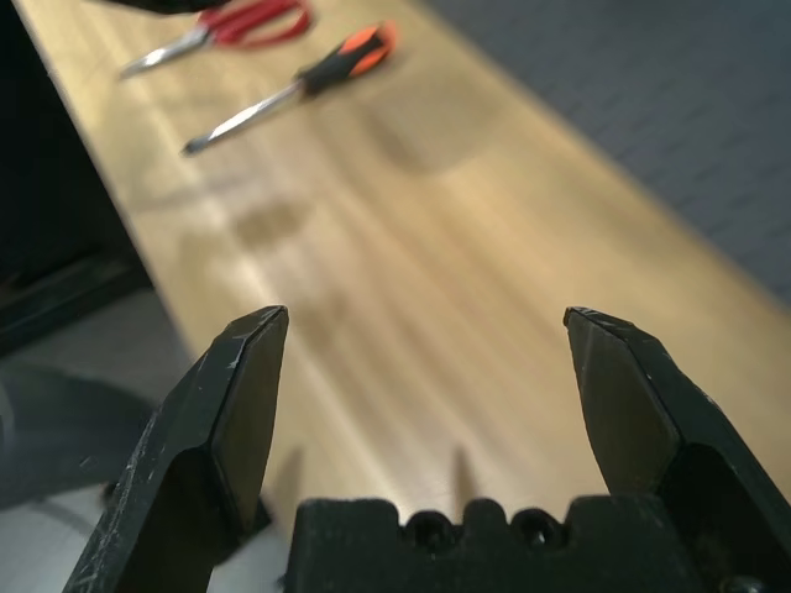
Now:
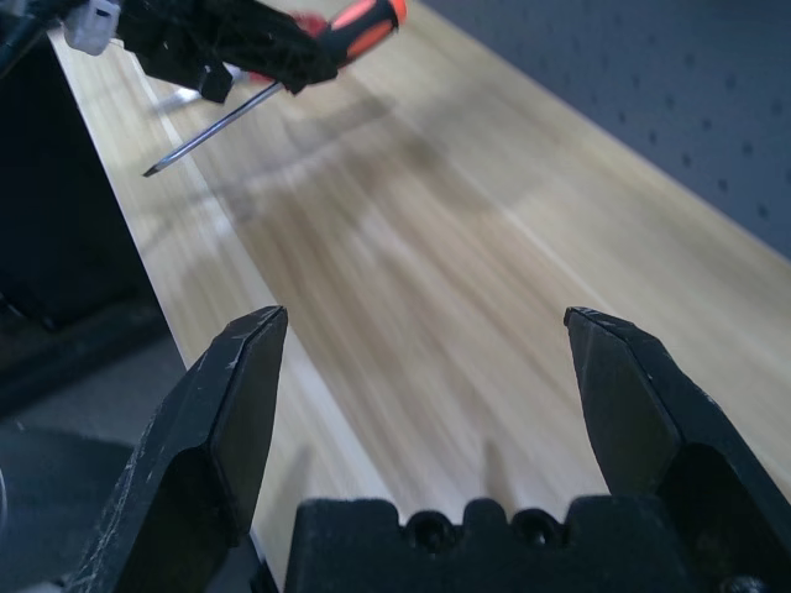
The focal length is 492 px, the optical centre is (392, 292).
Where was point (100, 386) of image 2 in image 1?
[71, 340]
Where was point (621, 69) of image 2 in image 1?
[544, 47]
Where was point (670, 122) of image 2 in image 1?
[583, 96]
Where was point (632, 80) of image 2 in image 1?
[553, 58]
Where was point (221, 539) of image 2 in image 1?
on the gripper
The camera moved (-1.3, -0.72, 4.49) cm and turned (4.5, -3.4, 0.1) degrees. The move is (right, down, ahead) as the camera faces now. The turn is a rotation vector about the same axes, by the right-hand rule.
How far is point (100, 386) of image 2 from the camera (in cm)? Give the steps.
In image 1: (71, 340)
Lens distortion: small
Corrected for the turn = (71, 340) rotated by (-4.5, 3.4, -0.1) degrees = (108, 377)
Shift in y = 377 - 386 = -9 px, too small to triangulate
Depth ≈ 87.8 cm
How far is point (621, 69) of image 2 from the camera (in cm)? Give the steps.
In image 1: (544, 47)
Lens distortion: small
Corrected for the turn = (544, 47) rotated by (-4.5, 3.4, -0.1) degrees = (570, 89)
Shift in x = 570 - 621 = -51 px
Pixels from centre = 570 - 392 = 178 px
Depth = (focal length × move right - pixels from centre × move ahead) / shift = (492 × (-1.3) - 178 × 4.49) / (-51) = (-639.6 - 799.22) / (-51) = -1438.82 / (-51) = 28.2 cm
